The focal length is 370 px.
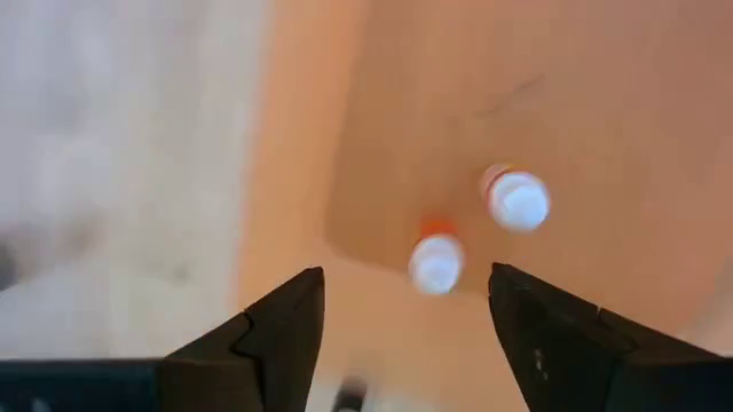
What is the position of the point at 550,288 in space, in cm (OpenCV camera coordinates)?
(4.2, 1.8, 8.5)

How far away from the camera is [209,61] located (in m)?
0.16

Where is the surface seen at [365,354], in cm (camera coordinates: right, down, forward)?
(-0.2, 7.3, 18.6)

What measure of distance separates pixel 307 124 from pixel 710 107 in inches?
5.95

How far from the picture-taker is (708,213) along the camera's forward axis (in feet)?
0.46

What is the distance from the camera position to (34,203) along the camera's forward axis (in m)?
0.20

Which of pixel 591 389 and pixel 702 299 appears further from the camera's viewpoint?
pixel 702 299

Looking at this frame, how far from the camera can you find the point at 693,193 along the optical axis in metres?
0.14

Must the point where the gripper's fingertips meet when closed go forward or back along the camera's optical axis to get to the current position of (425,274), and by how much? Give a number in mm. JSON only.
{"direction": "forward", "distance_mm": 19}

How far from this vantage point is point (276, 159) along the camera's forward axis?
0.545 feet

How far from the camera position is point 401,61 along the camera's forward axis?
0.14 metres

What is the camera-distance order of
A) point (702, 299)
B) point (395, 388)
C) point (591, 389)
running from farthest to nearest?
point (395, 388)
point (702, 299)
point (591, 389)

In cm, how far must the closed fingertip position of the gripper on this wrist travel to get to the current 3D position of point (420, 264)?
2.1

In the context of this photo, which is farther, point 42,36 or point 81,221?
point 81,221

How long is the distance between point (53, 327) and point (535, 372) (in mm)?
267

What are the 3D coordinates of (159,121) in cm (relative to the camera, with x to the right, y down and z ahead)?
(-9.7, -4.1, 17.0)

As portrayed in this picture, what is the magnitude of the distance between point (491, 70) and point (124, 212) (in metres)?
0.19

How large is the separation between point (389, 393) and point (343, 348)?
34mm

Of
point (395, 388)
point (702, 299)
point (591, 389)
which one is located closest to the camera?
point (591, 389)

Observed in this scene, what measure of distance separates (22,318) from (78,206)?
9.4 cm

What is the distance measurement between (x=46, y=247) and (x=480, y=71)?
241mm

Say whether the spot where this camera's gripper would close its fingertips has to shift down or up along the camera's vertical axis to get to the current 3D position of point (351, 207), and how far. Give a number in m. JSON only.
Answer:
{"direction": "up", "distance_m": 0.020}

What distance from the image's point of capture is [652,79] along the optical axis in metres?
0.13

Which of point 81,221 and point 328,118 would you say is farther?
point 81,221

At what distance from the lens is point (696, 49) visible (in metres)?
0.13

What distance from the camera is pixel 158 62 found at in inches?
6.40

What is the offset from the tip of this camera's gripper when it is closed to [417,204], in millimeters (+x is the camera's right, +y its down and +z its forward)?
(11, -21, 51)
